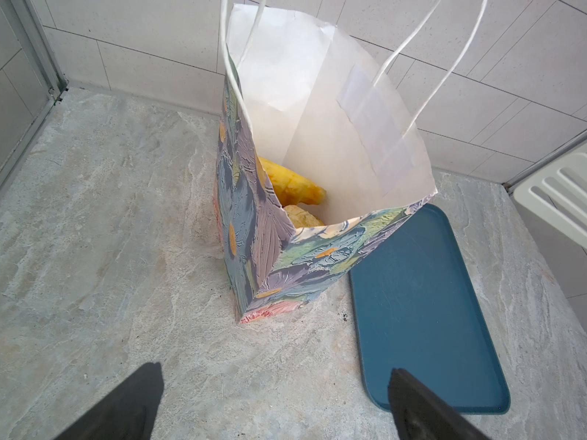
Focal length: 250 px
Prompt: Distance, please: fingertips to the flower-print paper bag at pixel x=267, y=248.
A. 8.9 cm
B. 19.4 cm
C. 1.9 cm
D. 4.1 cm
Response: A. 8.9 cm

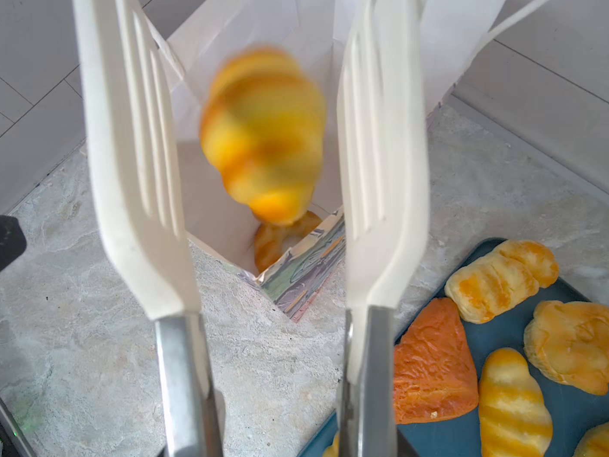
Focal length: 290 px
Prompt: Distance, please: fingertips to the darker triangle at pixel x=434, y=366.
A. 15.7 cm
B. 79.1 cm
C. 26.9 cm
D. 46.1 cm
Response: C. 26.9 cm

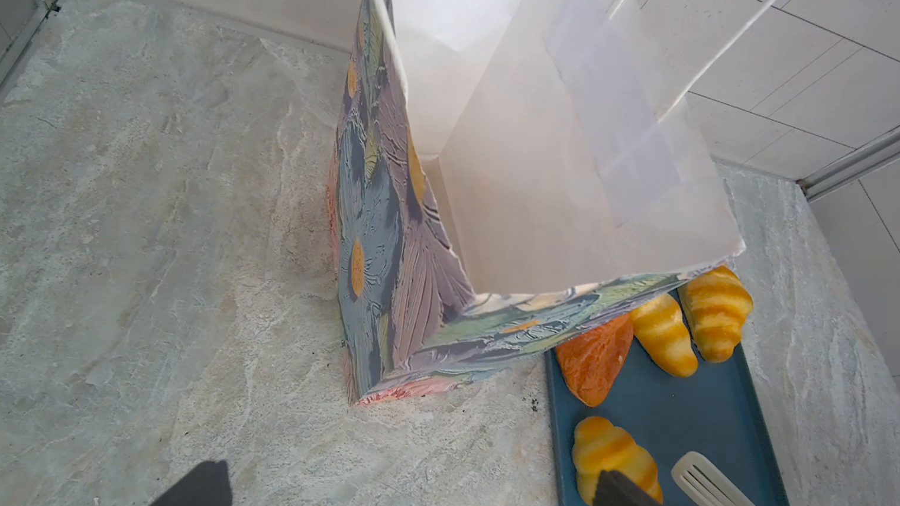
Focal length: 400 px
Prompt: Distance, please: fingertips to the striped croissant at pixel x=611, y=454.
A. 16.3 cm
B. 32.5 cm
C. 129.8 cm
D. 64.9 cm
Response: B. 32.5 cm

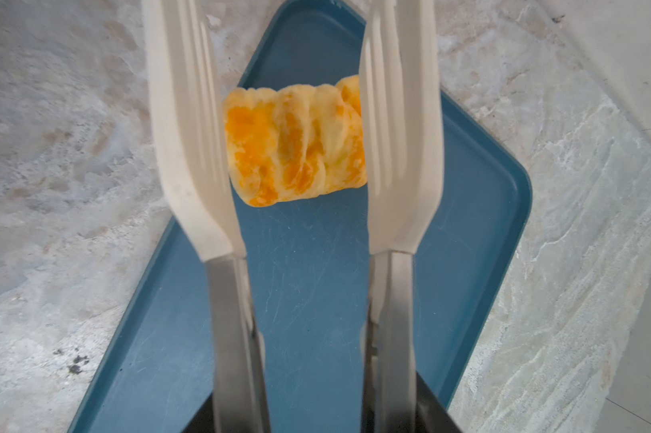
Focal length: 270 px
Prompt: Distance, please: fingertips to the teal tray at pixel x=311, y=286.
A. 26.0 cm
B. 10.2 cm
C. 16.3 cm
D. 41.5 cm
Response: B. 10.2 cm

